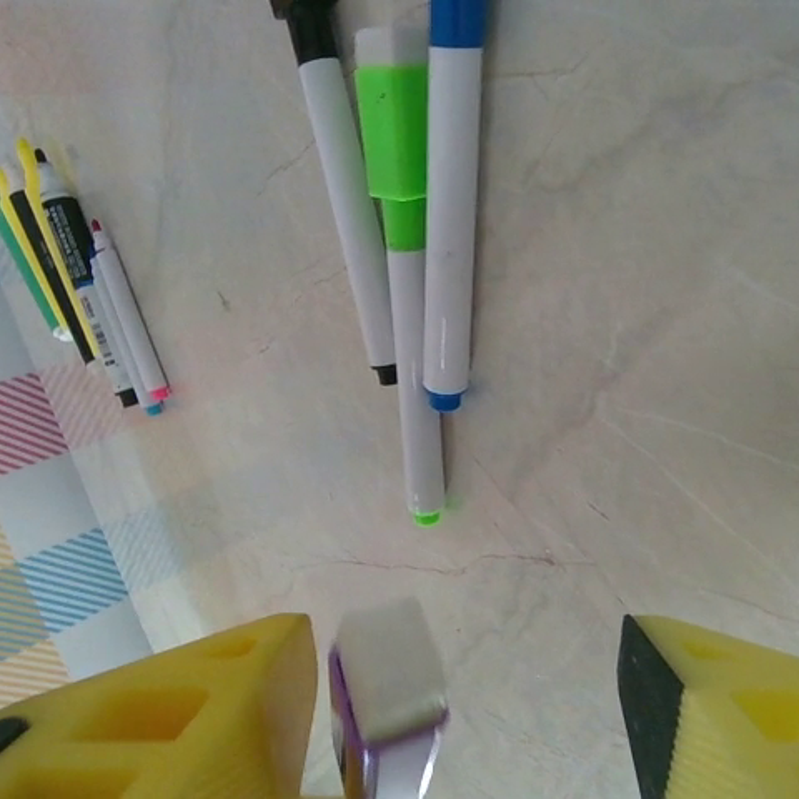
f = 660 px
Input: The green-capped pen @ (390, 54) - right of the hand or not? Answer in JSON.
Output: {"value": false}
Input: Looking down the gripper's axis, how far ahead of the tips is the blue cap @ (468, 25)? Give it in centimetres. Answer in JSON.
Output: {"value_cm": 5.5}
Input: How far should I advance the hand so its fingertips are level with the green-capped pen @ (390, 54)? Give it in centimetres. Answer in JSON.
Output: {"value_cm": 6.6}
